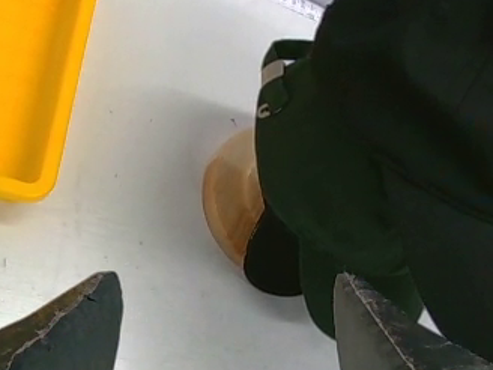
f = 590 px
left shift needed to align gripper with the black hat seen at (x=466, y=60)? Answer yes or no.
no
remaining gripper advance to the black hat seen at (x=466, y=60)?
about 165 millimetres
